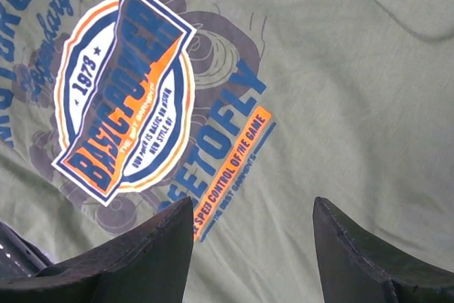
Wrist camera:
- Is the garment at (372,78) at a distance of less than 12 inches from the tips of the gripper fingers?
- yes
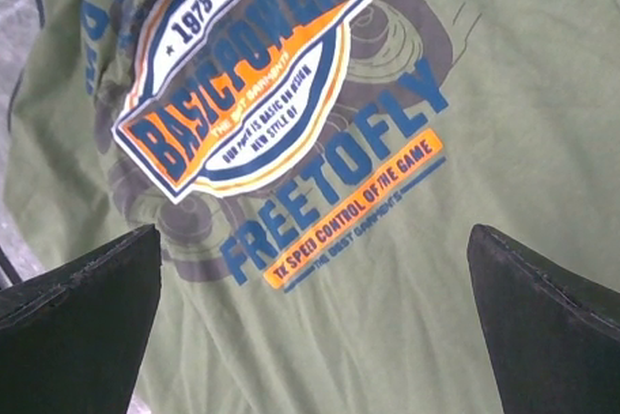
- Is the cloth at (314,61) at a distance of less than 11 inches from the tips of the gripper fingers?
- yes
